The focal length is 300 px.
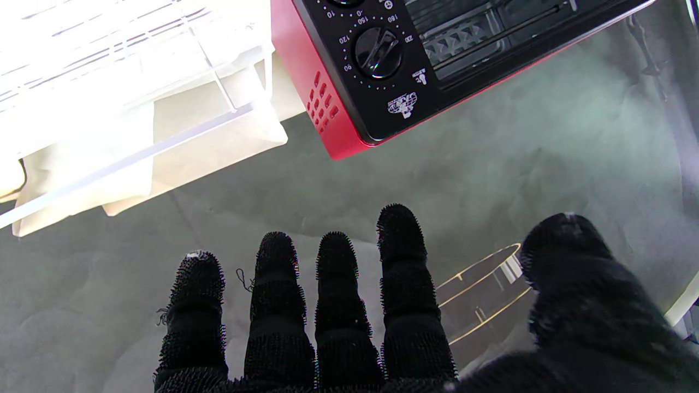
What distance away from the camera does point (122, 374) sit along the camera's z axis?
486mm

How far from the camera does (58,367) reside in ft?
1.503

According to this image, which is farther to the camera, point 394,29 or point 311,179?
point 311,179

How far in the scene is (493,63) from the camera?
0.246 meters

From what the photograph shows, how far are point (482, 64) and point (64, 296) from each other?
2.149 ft

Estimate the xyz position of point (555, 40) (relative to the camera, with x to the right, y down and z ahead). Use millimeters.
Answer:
(183, -138, 255)

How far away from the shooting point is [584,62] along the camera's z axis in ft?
2.582

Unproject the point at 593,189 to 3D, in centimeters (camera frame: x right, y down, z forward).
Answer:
(70.1, -3.0, 82.6)

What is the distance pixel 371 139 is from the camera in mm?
226

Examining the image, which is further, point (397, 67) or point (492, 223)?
point (492, 223)

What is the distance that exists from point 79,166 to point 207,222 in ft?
0.669

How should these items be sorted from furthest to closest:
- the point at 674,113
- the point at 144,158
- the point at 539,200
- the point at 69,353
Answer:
the point at 674,113
the point at 539,200
the point at 69,353
the point at 144,158

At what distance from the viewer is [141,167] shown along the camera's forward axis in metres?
0.484

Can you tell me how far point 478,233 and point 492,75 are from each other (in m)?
0.551

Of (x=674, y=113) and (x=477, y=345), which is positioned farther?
(x=674, y=113)

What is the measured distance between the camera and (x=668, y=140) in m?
0.912

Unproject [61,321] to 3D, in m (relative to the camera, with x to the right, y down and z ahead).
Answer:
(-0.443, 0.191, 0.463)

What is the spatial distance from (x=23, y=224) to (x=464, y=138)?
84.4 cm

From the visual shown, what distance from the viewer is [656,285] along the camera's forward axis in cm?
89.9

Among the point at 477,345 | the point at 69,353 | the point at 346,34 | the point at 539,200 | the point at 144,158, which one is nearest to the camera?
the point at 346,34

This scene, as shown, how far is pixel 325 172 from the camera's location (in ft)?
2.024

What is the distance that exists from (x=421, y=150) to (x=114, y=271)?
63.7 cm

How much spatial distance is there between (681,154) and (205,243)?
141.4 centimetres
